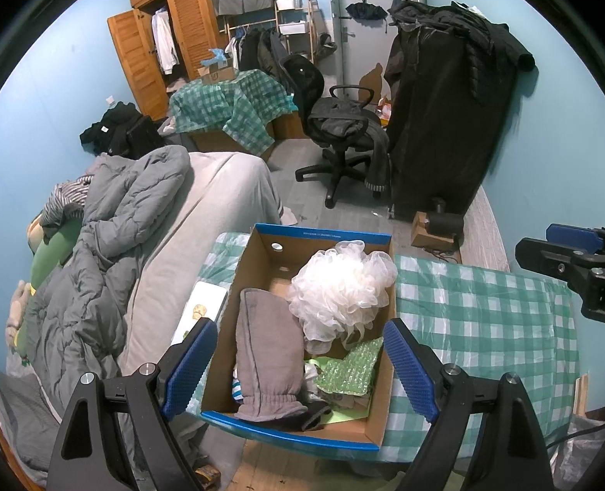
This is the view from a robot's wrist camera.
1. From where this photo was taken, how far away is pixel 240,219? Measure in cm.
around 102.5 cm
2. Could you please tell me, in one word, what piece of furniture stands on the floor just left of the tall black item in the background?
Chair
3. Tell me the distance from the viewpoint to the limp grey cloth @ 268,342. Measure in cm.
around 30.3 cm
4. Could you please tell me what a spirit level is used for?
Checking whether a surface is level
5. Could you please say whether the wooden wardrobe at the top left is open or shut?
It is open.
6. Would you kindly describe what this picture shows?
A cluttered bedroom with light blue walls is seen from above a table, where an open box of assorted items sits between black gripper jaws with blue pads.
7. What's the spatial distance between the checked tablecloth @ 486,304 and the limp grey cloth @ 268,342? Measure in cm.
around 42.6 cm
8. What's the camera depth reading for the cardboard box @ 323,236? Measure in cm.
around 37.3 cm
